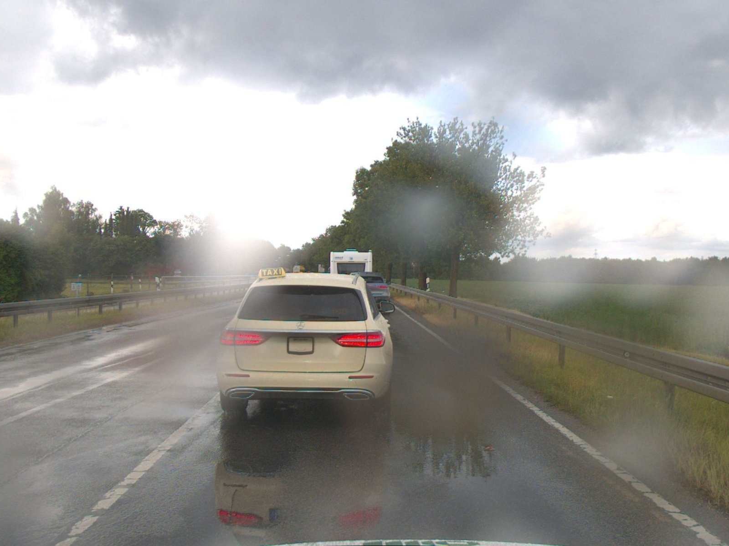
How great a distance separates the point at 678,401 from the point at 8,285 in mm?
42034

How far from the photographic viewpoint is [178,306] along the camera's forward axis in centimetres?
3063

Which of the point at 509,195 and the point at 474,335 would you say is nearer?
the point at 474,335

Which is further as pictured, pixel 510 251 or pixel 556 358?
pixel 510 251

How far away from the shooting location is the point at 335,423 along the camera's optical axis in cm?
687

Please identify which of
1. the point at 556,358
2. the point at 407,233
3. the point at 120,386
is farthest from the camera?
the point at 407,233

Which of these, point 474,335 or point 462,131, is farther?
point 462,131

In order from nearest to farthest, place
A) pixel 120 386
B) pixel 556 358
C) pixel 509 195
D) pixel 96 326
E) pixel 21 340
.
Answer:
pixel 120 386
pixel 556 358
pixel 21 340
pixel 96 326
pixel 509 195

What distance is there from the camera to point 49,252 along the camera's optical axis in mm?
46721

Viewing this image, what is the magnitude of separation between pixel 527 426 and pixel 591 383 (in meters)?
2.54

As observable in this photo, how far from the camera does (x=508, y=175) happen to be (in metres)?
44.0

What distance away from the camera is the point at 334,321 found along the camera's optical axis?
700 centimetres

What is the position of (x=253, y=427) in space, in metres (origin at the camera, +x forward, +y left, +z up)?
(6.83, 1.02, -1.36)

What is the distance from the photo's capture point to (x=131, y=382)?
10031 millimetres

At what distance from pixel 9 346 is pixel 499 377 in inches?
422

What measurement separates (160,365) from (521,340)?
783cm

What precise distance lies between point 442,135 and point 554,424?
38.6 m

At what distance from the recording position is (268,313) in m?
7.11

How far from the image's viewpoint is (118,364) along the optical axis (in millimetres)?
12169

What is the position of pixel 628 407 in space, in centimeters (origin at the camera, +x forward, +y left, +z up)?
(778, -282, -137)

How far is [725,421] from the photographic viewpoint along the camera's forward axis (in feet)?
24.9

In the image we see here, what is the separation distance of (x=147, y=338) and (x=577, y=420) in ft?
39.0

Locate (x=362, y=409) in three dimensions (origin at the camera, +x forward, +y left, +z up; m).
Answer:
(6.84, 0.01, -1.21)
